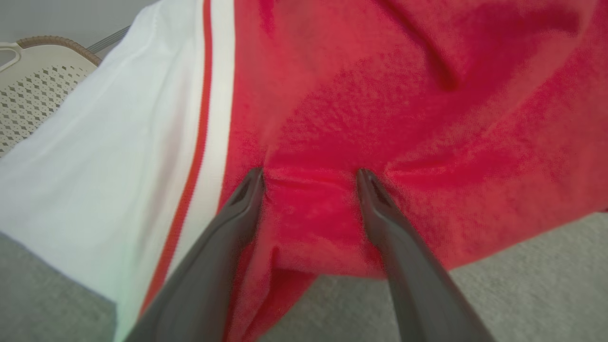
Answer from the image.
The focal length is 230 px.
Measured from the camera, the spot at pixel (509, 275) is 9.0 cm away.
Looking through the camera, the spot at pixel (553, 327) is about 8.3 cm away.
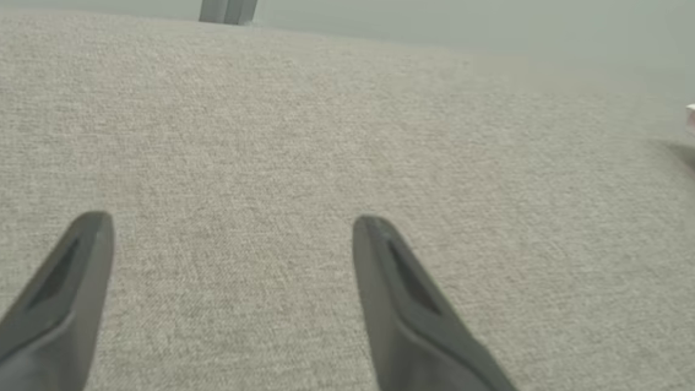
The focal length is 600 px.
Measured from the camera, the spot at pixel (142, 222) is 18.2 cm away.
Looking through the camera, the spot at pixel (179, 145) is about 22.2 cm away.
